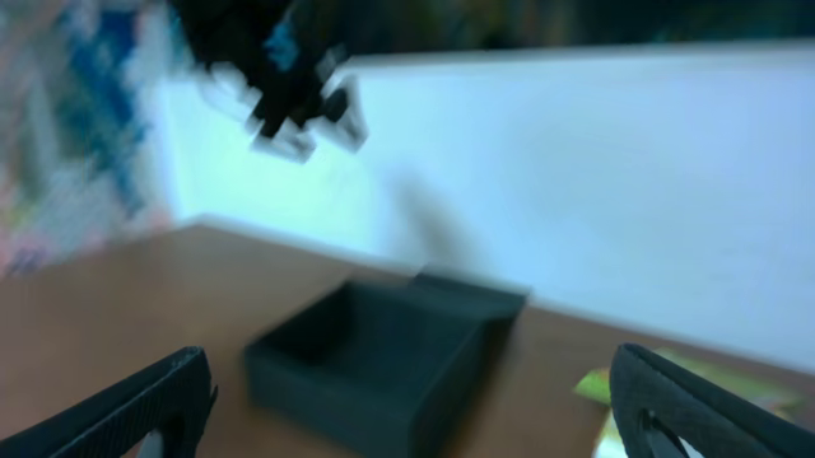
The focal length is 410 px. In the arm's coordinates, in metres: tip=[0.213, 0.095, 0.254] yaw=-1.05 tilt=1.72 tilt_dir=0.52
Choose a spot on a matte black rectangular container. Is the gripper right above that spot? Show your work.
Matte black rectangular container: at (366, 368)
Going straight down, the gripper lands: below the image
Error right in the image ≈ -0.058 m
Error up in the image ≈ 0.359 m
Image right, in the arm's axes = (cos(yaw), sin(yaw)) = (cos(-1.05), sin(-1.05)) = (0.498, -0.867)
Image up, in the arm's axes = (-sin(yaw), cos(yaw)) = (0.867, 0.498)
Move = error right · image right + error up · image up = -0.058 · (0.498, -0.867) + 0.359 · (0.867, 0.498) = (0.282, 0.229) m
Goal = tip + move = (0.213, 0.095) + (0.282, 0.229) = (0.495, 0.324) m
Length of the move = √(0.282² + 0.229²) = 0.363 m
Lined up (within 0.02 m)? 0.363 ≥ 0.02, so no
